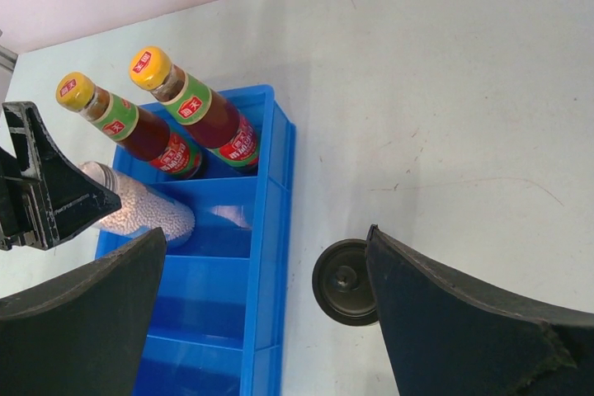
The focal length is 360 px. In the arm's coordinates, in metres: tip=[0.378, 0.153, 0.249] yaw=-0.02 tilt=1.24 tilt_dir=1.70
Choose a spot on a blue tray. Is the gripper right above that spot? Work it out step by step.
Blue tray: at (224, 299)
Going straight down, the gripper lands at: (334, 270)
Error right in the picture ≈ -0.151 m
Error up in the picture ≈ -0.013 m
Picture right, in the arm's axes = (cos(yaw), sin(yaw)) = (cos(-0.02), sin(-0.02)) = (1.000, -0.020)
Picture up, in the arm's axes = (-sin(yaw), cos(yaw)) = (0.020, 1.000)
Move = error right × picture right + error up × picture up = -0.151 × (1.000, -0.020) + (-0.013) × (0.020, 1.000) = (-0.151, -0.010) m
New position = tip + move = (0.378, 0.153) + (-0.151, -0.010) = (0.227, 0.143) m
Length of the move = √((-0.151)² + (-0.010)²) = 0.151 m
Lined up (within 0.02 m)? 0.151 ≥ 0.02, so no
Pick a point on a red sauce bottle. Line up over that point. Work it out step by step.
Red sauce bottle: at (139, 131)
Going straight down, the gripper lands at: (334, 270)
Error right in the picture ≈ -0.182 m
Error up in the picture ≈ 0.143 m
Picture right, in the arm's axes = (cos(yaw), sin(yaw)) = (cos(-0.02), sin(-0.02)) = (1.000, -0.020)
Picture up, in the arm's axes = (-sin(yaw), cos(yaw)) = (0.020, 1.000)
Move = error right × picture right + error up × picture up = -0.182 × (1.000, -0.020) + 0.143 × (0.020, 1.000) = (-0.179, 0.147) m
New position = tip + move = (0.378, 0.153) + (-0.179, 0.147) = (0.199, 0.300) m
Length of the move = √((-0.179)² + 0.147²) = 0.232 m
Lined up before the move (within 0.02 m)? 0.232 ≥ 0.02, so no
